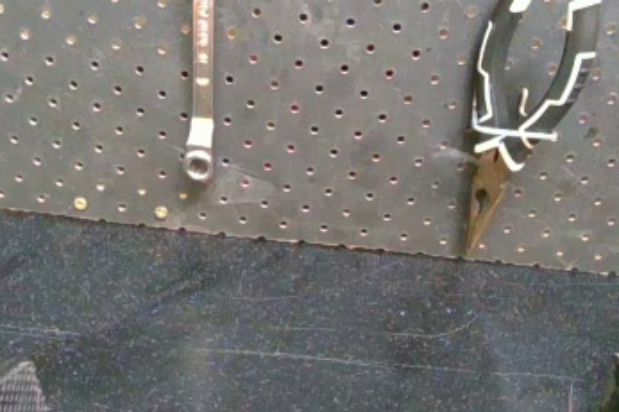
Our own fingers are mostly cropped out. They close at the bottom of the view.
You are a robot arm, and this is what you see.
Input: from the fingertips, is the pliers at 508,129 under 40 centimetres away
Answer yes or no.
Output: Yes.
Input: For alignment with the wrench at 203,165, would you move the gripper left or right?
Output: Left.
Input: The wrench at 203,165: still ahead of the fingertips after they advance 60 centimetres in the direction they face? Answer yes or no.
Output: No.
